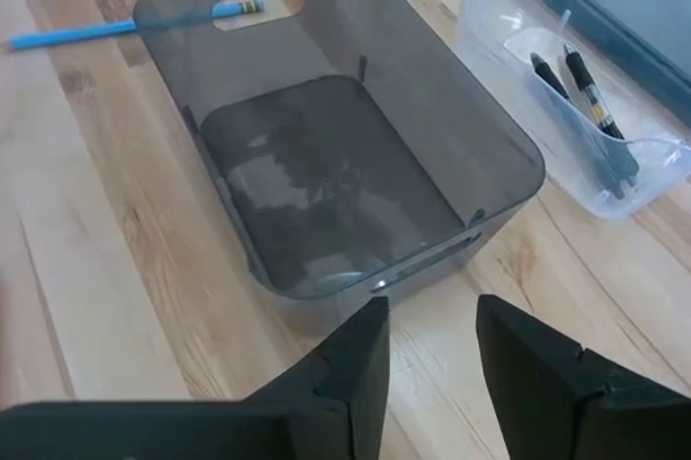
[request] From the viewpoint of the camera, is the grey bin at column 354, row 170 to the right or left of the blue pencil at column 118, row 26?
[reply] Right
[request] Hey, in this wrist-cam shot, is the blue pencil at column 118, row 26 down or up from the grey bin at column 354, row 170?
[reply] Up
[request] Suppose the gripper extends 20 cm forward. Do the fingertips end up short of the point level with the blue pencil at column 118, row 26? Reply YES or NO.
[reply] YES
